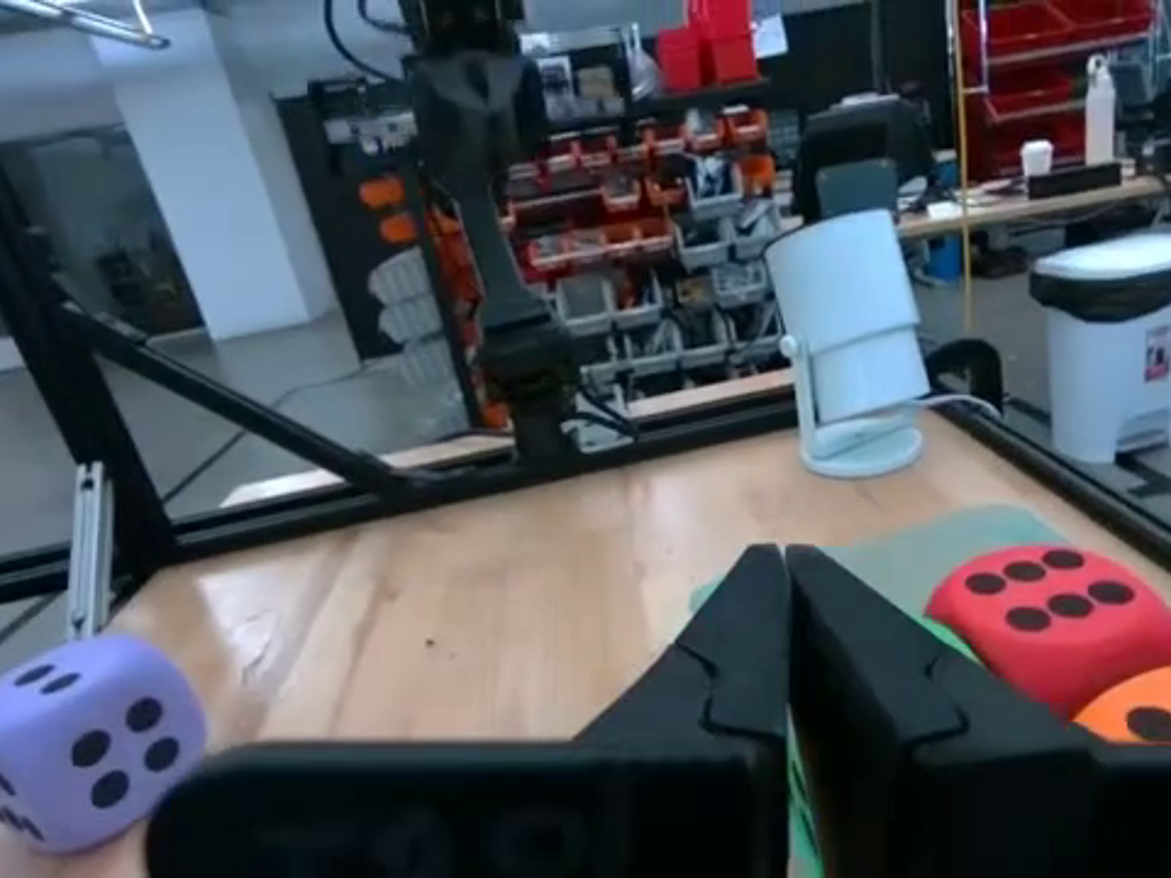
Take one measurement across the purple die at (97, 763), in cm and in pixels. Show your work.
True span ≈ 9.8 cm
Opposite edges: (30, 662), (136, 821)
Apparent span = √((136 − 30)² + (821 − 662)²) = 191 px
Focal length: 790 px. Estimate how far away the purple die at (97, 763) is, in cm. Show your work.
Distance from the camera = focal length × true span ÷ apparent span = 790 × 9.8 ÷ 191 = 40.5 cm
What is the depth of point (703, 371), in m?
2.320
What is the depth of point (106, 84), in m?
4.487
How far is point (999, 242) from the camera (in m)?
3.552
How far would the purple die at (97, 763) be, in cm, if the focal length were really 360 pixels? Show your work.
Distance from the camera = focal length × true span ÷ apparent span = 360 × 9.8 ÷ 191 = 18.5 cm
